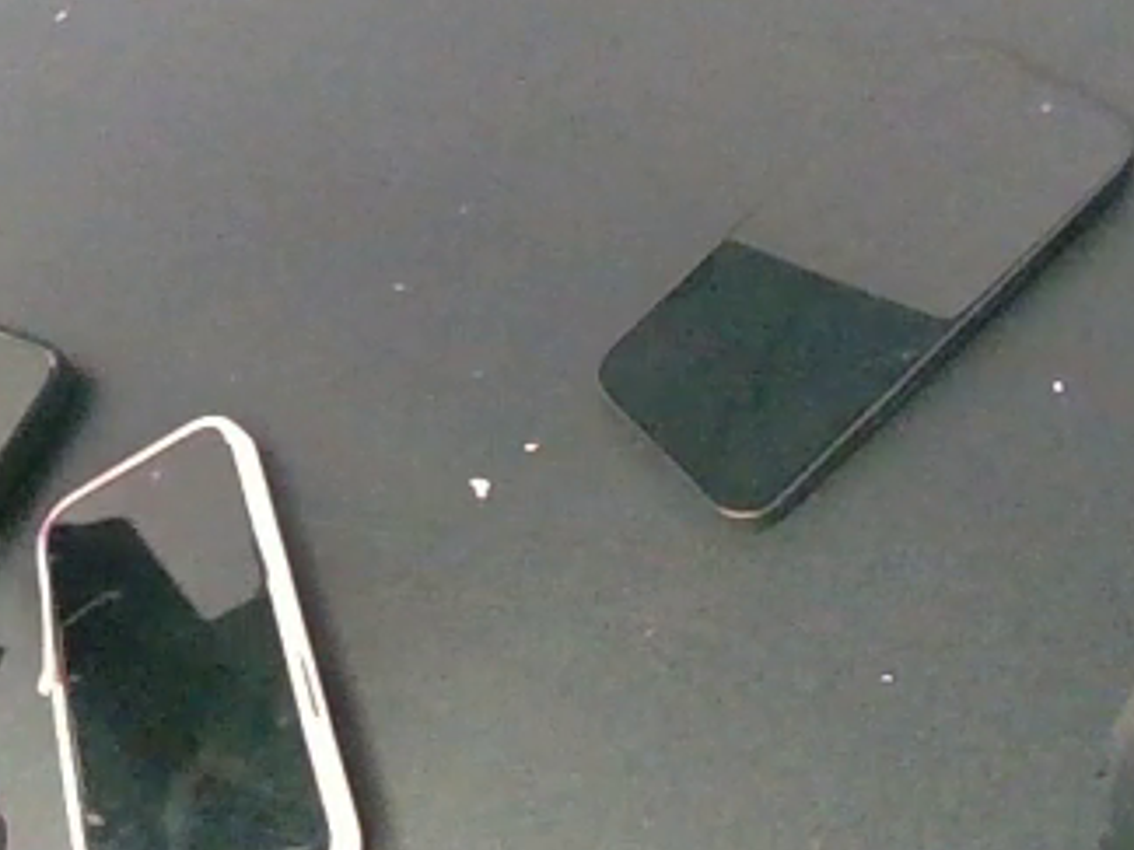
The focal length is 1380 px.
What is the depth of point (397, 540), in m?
0.384
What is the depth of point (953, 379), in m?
0.345
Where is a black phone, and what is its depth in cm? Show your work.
Location: (817, 320)
Edges: (672, 458), (1054, 82)
Span in the image = sqrt((1054 - 672)**2 + (458 - 82)**2) = 536 px
Real span ~ 14.7 cm
Distance from the camera = focal length * real span / span in the image = 1380 * 14.7 / 536 = 37.8 cm
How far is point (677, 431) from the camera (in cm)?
36.3
